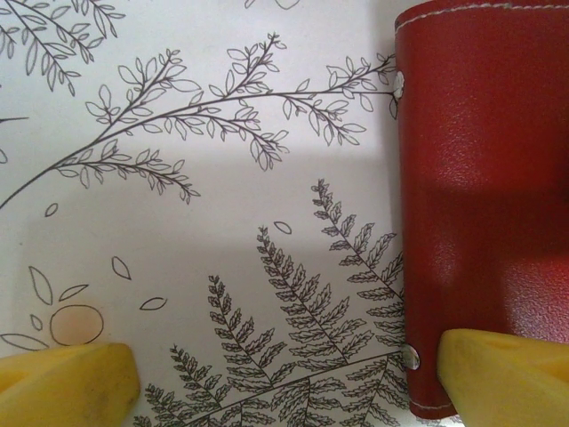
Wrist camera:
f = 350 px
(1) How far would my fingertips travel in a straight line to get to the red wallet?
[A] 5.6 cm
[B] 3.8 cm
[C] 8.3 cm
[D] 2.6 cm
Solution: C
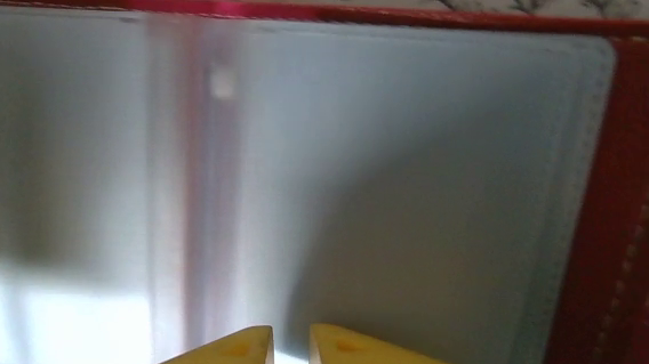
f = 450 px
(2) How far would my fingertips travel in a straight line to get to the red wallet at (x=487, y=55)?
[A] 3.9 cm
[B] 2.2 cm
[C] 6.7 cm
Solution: C
